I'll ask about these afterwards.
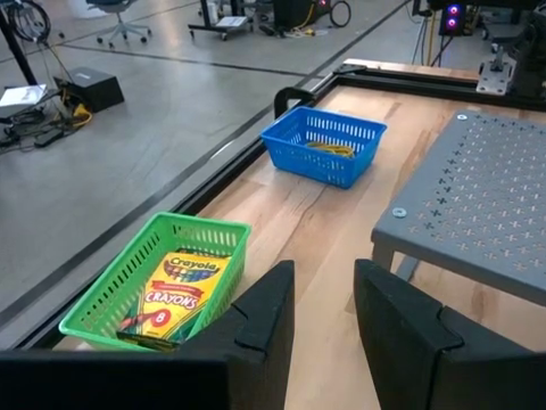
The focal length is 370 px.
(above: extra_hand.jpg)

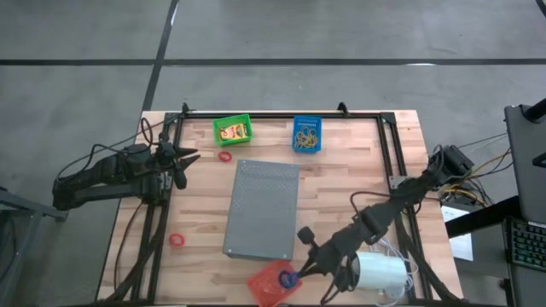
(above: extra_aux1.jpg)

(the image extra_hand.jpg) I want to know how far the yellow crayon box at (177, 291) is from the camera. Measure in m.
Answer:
0.346 metres
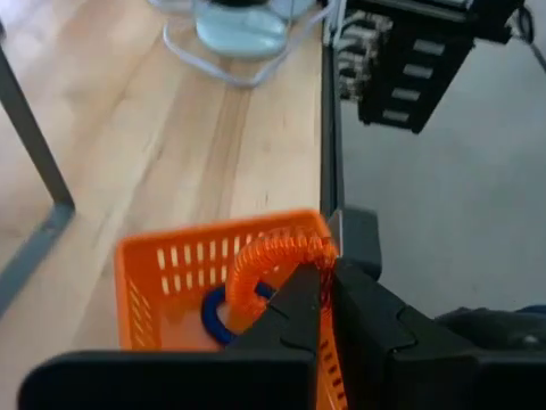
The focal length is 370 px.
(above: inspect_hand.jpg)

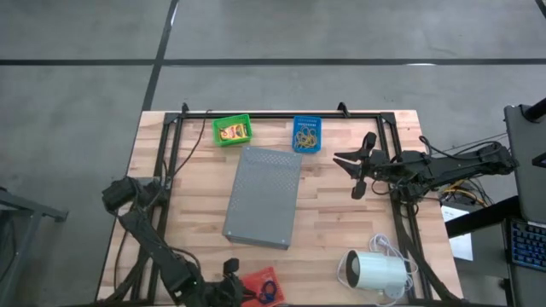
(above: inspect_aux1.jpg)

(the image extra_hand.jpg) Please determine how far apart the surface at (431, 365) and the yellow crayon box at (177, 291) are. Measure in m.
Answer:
0.313 metres
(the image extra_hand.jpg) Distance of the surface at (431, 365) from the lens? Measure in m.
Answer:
0.060 metres
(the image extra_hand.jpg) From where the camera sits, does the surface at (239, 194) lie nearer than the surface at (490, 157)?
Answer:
No
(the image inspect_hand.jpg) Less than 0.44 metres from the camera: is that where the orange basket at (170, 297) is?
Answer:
Yes
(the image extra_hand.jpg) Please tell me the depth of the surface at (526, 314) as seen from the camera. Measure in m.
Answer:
0.325 metres
